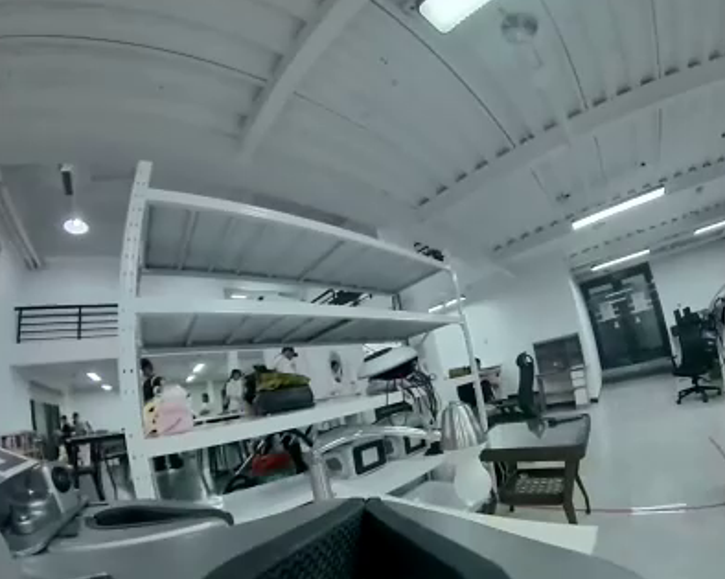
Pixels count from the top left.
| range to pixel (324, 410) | 0.961 meters |
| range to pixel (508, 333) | 4.687 meters |
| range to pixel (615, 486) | 1.187 meters |
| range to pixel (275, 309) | 0.996 meters |
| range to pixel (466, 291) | 5.366 meters |
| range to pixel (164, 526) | 0.093 meters |
